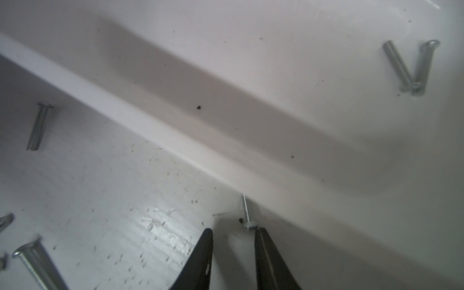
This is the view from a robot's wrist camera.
<question>Please find the distance between the screw seen at (44, 106) and the gripper's fingertips.</question>
<answer>0.158 m</answer>
